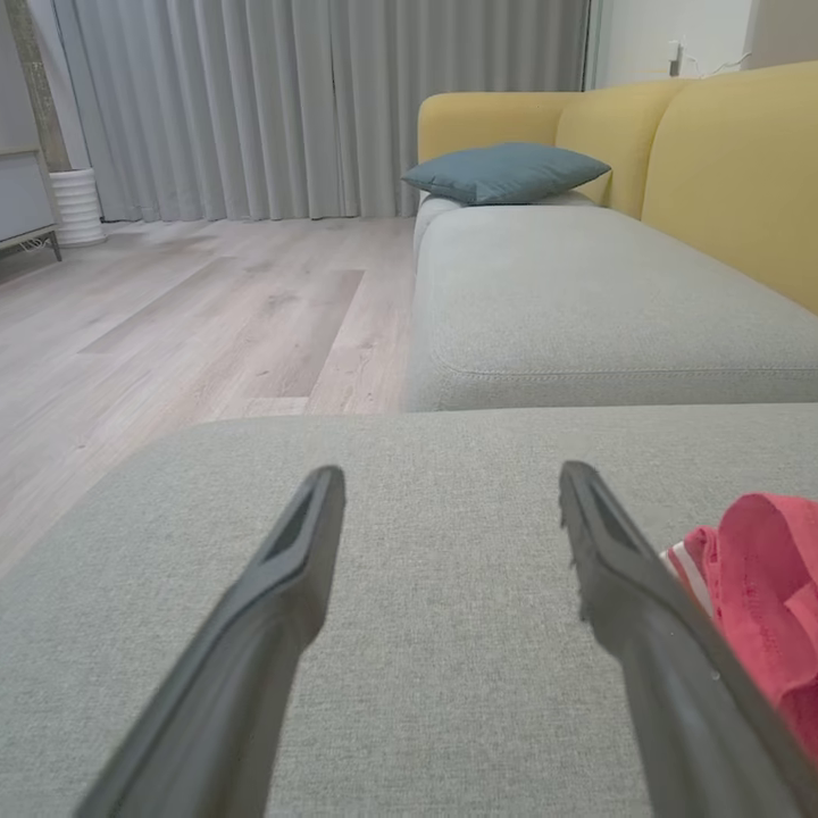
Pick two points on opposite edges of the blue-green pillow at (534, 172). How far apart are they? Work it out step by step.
Physical size ≈ 63.9 cm
Edge pixels: (404, 175), (608, 171)
Size in pixels = √((608 − 404)² + (175 − 171)²) = 204 px
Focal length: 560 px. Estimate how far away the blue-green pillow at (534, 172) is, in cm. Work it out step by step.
Depth = focal length × physical size ÷ size in pixels = 560 × 63.9 ÷ 204 = 175.4 cm
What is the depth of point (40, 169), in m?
2.425
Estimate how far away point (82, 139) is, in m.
3.255
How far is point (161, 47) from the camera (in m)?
3.099
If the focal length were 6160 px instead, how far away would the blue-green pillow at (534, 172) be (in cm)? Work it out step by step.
Depth = focal length × physical size ÷ size in pixels = 6160 × 63.9 ÷ 204 = 1929.5 cm
